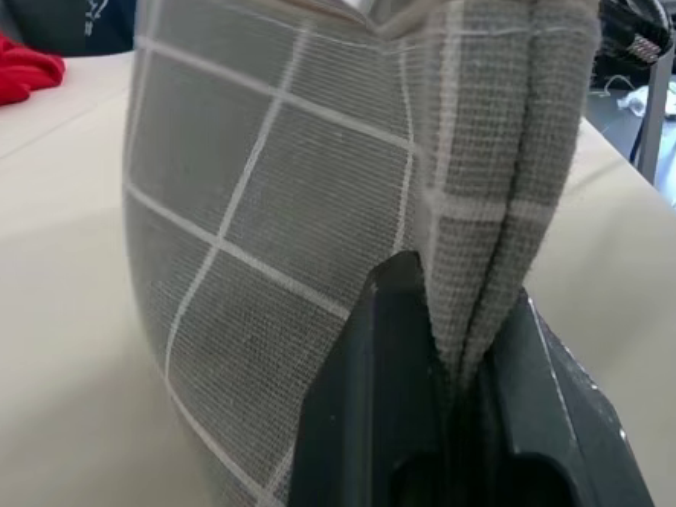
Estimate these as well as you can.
Q1. Is the spot at pixel (511,205) at less than 80 millimetres from the camera? (yes/no)
A1. yes

Q2. Is the grey plaid pouch seen at (313,249) at less than 88 millimetres from the camera? (yes/no)
A2. no

Q3. Is the spot at pixel (183,376) at less than 80 millimetres from the camera? (yes/no)
A3. no

Q4. Is the spot at pixel (301,138) at less than 70 millimetres from the camera? (yes/no)
A4. no

Q5. Is the spot at pixel (356,81) at less than 200 millimetres from the camera? (yes/no)
A5. yes

Q6. Is the spot at pixel (647,336) at less than 330 millimetres from the camera? (yes/no)
A6. yes

Q7. How far is the spot at pixel (209,127) from me, looking through this camera? Answer in mm. Answer in a sentence.
A7. I'd estimate 142 millimetres.

